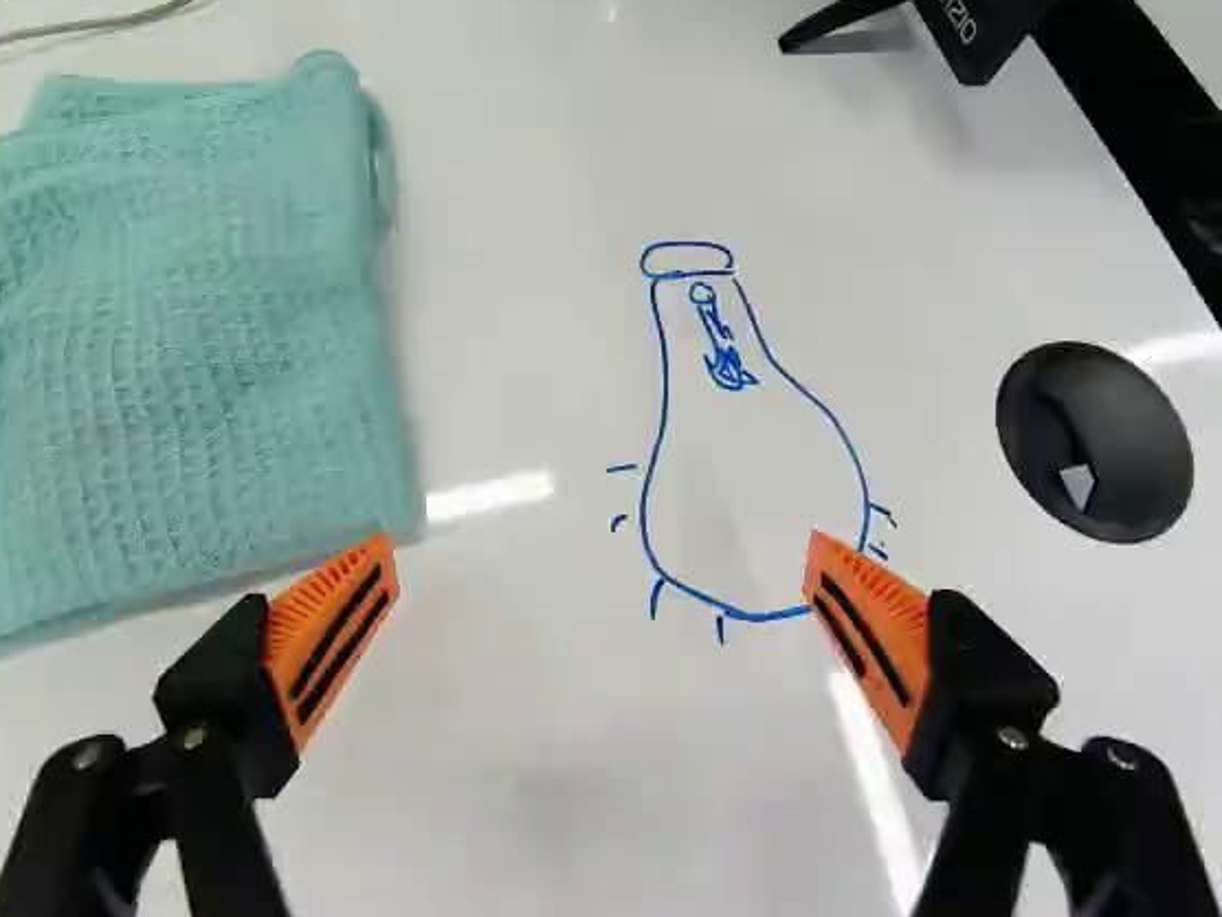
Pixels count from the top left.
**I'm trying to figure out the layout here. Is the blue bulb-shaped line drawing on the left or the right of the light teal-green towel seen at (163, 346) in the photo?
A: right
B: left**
A: right

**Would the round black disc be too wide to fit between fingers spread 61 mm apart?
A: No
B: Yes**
B: Yes

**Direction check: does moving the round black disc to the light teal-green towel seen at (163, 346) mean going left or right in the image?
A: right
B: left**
B: left

